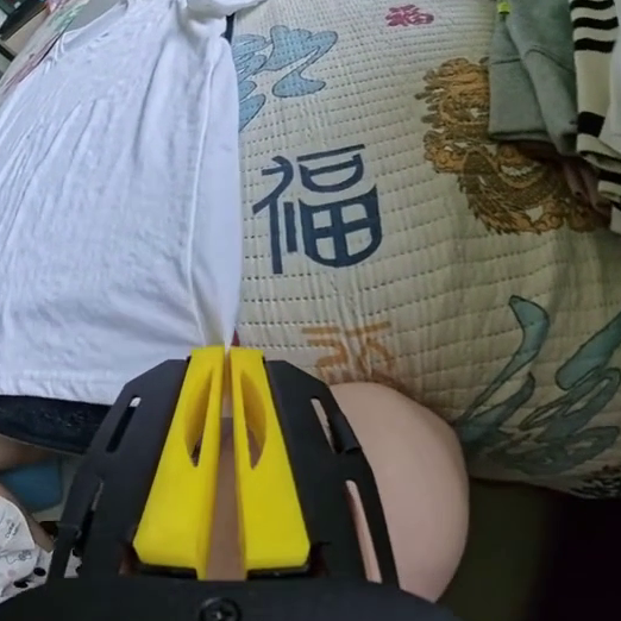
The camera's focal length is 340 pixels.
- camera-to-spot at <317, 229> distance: 30.9 cm.
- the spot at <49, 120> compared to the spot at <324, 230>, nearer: The spot at <324, 230>.
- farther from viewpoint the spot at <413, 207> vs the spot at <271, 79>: The spot at <271, 79>.
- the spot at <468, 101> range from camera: 31.5 cm.
